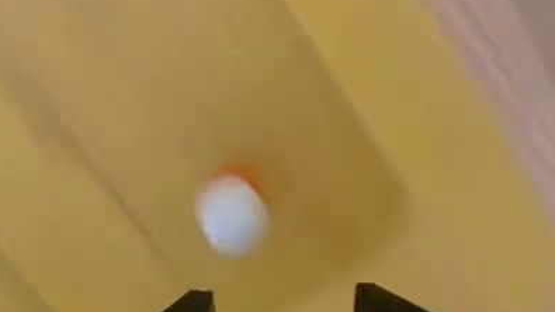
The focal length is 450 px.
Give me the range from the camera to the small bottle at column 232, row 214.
11.5 centimetres
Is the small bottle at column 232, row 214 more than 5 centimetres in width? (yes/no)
No
